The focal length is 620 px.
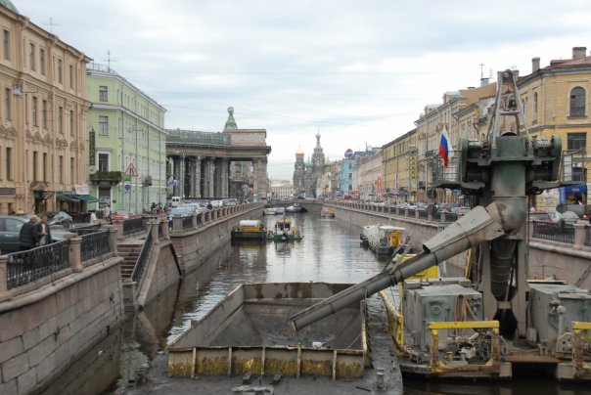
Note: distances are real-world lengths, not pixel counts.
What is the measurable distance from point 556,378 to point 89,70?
5082cm

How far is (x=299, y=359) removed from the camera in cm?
1155

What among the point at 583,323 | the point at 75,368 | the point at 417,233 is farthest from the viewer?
the point at 417,233

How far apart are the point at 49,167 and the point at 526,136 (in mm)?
32684

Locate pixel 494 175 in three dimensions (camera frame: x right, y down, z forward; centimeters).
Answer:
(493, -54, 1545)

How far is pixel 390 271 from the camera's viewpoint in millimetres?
14984

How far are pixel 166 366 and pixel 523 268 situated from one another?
29.7ft

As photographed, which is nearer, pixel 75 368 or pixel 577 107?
pixel 75 368

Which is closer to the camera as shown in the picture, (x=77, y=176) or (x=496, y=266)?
(x=496, y=266)

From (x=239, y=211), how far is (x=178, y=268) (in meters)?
43.0

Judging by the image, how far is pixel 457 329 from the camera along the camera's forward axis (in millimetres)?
14414

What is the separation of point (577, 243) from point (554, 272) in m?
2.05

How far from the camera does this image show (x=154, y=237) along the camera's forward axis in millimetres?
28562

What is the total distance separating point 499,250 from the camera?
50.7 feet

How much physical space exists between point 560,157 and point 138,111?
2187 inches

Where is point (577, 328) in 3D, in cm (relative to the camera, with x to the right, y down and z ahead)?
(604, 279, 1336)

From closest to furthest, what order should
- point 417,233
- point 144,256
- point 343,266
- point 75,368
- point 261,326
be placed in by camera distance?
point 75,368 → point 261,326 → point 144,256 → point 343,266 → point 417,233

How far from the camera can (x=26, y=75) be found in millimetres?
36000

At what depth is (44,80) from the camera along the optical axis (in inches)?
1522

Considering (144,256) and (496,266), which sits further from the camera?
(144,256)

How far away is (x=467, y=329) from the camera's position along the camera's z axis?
47.5 ft

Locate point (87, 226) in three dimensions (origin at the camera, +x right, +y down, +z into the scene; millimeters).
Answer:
(-8625, 1197, 25906)

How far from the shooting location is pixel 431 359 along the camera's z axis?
1369 cm
